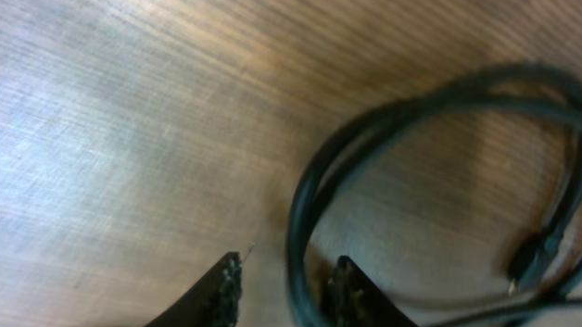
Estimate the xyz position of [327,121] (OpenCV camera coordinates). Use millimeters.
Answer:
(12, -14, 99)

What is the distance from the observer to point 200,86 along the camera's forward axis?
89 millimetres

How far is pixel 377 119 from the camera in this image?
0.098 metres

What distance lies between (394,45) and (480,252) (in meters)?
0.104

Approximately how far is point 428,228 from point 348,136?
58mm

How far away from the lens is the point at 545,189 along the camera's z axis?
4.81 inches

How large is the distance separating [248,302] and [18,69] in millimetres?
116

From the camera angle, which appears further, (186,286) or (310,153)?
(186,286)

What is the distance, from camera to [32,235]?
10.6cm

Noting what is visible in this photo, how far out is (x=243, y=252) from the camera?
12.0cm

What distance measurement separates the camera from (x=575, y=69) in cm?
10.0

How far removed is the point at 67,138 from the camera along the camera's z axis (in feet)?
0.301

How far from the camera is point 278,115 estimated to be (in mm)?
96

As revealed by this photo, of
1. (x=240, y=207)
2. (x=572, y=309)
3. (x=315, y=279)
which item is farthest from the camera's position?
(x=572, y=309)

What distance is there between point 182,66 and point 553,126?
13.1cm

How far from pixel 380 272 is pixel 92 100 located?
12.7 cm

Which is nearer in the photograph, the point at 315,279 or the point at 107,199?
the point at 107,199

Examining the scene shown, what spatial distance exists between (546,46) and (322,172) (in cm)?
8.2

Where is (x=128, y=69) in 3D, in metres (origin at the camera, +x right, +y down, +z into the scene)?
(-0.046, -0.027, 0.085)

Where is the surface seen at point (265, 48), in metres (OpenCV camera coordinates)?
(-0.007, -0.033, 0.087)

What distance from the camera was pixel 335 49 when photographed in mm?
89

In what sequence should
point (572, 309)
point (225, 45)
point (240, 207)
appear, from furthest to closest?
point (572, 309)
point (240, 207)
point (225, 45)

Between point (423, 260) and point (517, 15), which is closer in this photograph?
point (517, 15)
